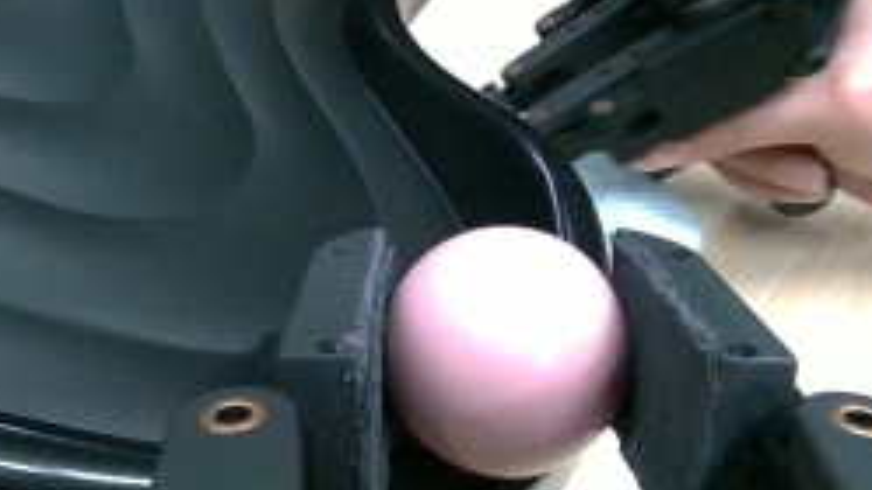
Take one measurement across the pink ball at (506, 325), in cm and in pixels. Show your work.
True size: about 3.0 cm
Edges: (506, 229), (506, 477)
Size in pixels = 477 - 229 = 248 px
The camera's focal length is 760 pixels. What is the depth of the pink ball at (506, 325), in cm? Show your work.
Depth = focal length * true size / size in pixels = 760 * 3.0 / 248 = 9.2 cm
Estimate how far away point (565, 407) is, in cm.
8.6
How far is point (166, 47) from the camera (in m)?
0.170
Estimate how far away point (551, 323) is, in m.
0.087
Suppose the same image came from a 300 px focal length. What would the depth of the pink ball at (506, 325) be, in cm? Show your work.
Depth = focal length * true size / size in pixels = 300 * 3.0 / 248 = 3.6 cm
